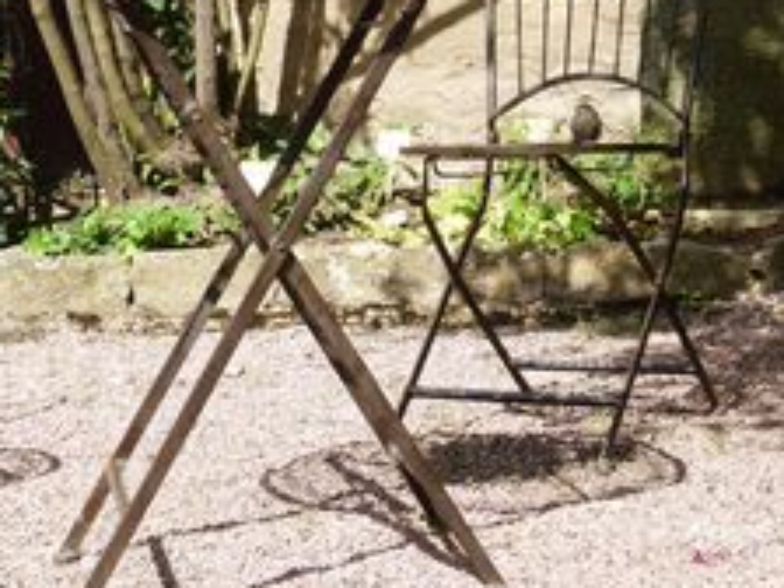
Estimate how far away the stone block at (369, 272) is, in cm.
510.5
